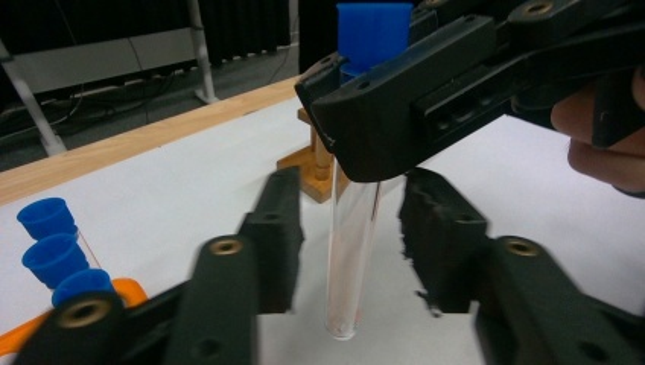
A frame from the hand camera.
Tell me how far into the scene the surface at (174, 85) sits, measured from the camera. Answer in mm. 2018 millimetres.
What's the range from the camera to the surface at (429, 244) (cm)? 8.2 centimetres.
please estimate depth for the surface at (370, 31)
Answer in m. 0.071 metres.
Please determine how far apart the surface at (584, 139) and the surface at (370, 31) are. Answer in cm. 10.0 centimetres.
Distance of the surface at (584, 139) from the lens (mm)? 120 millimetres.
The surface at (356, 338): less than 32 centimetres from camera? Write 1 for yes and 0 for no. 1
